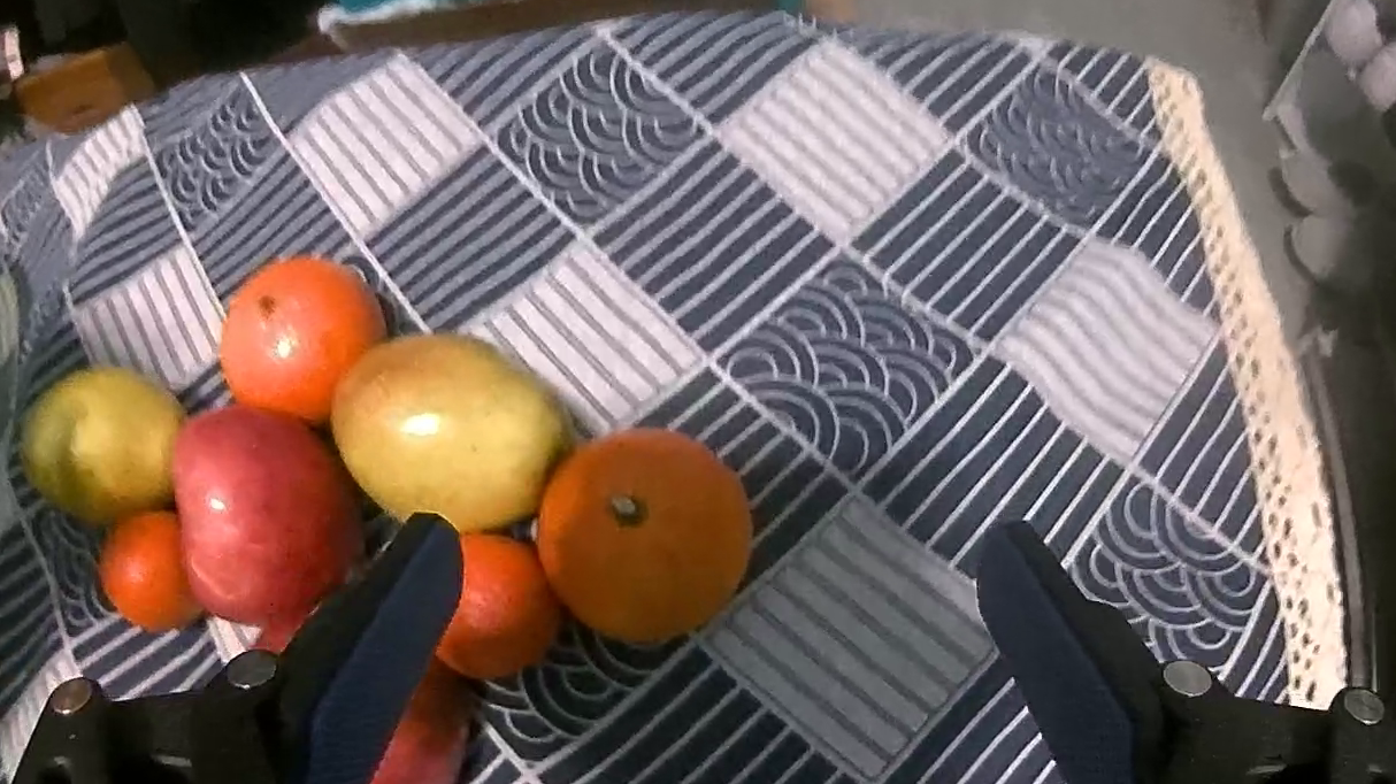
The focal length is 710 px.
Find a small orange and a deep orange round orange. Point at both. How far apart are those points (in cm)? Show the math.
Small orange: at (645, 520), depth ~ 18.6 cm
Deep orange round orange: at (142, 561), depth ~ 17.9 cm
Difference across the image ~ 18.4 cm
Depth difference = 18.6 - 17.9 = 0.7 cm
Total distance = sqrt(difference across the image**2 + depth difference**2) = sqrt(18.4**2 + 0.7**2) = 18.4 cm
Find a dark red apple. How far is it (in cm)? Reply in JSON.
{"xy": [269, 509], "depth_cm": 17.3}
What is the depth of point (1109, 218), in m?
0.268
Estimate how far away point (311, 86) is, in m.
0.304
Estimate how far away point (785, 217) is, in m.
0.287
